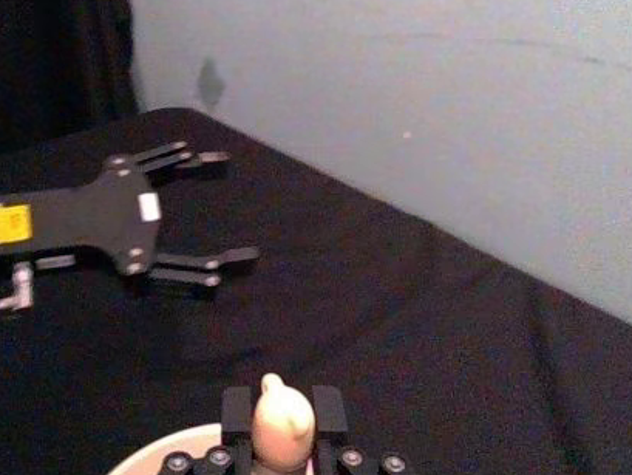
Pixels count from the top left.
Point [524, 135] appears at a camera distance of 0.47 m.
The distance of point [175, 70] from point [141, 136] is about 0.14 m.
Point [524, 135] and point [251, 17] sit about 0.34 m from each other.
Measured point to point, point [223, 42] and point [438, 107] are 0.32 m apart.
